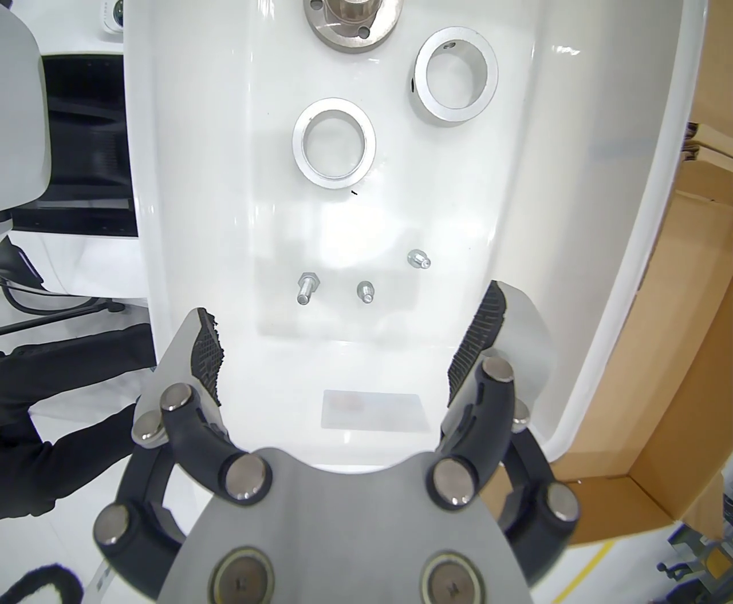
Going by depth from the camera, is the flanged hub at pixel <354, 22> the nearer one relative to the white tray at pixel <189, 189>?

yes

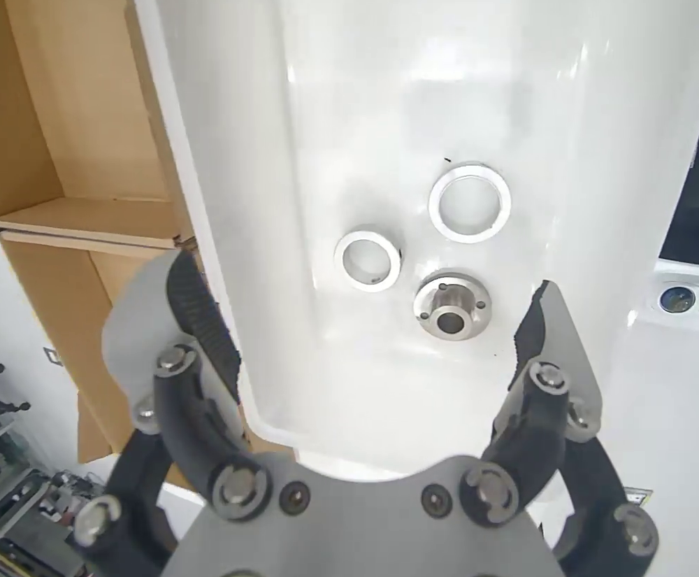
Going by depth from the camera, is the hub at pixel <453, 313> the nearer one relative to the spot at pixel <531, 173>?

no

